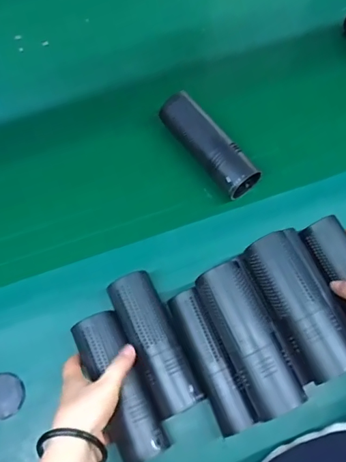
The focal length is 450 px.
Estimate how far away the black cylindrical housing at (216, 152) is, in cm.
61.8
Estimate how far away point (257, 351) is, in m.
0.47
